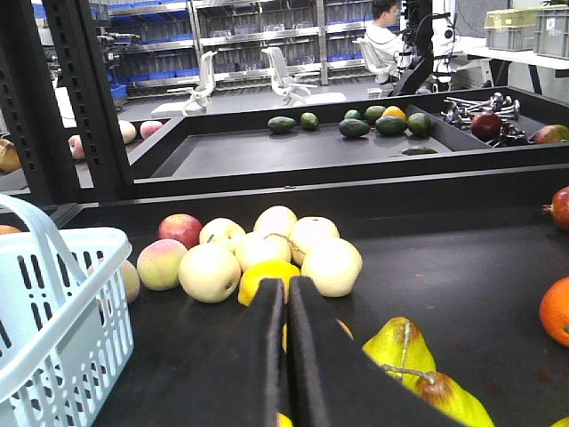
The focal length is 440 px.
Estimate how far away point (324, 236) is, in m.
0.658
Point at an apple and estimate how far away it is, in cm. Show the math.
Position in the image: (210, 270)
Endpoints: (196, 299), (222, 246)
Size in pixels = sqrt((222 - 196)**2 + (299 - 246)**2) = 59 px
Real size ~ 8.0 cm
Depth = focal length * real size / size in pixels = 440 * 8.0 / 59 = 59.7 cm
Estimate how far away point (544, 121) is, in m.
1.309
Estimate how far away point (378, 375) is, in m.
0.073
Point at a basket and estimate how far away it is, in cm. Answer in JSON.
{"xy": [66, 333], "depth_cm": 38.5}
